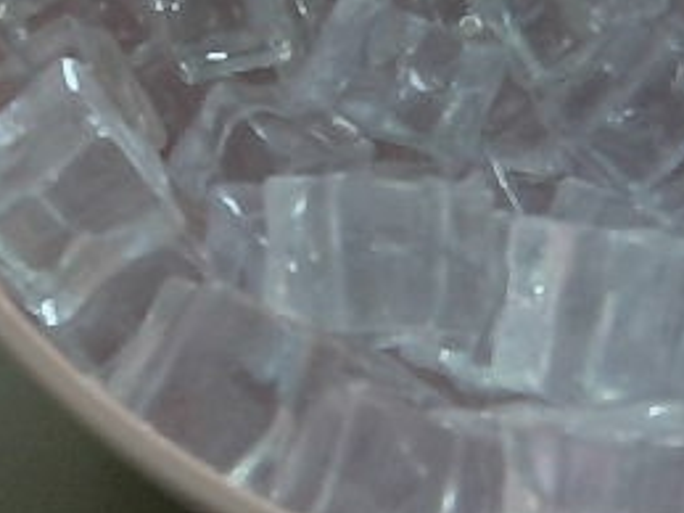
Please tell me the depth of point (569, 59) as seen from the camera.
0.208 m.
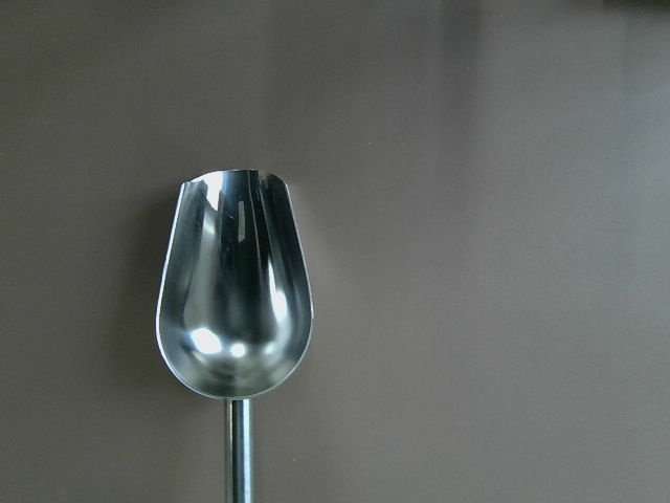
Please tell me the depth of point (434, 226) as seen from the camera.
0.331 m.
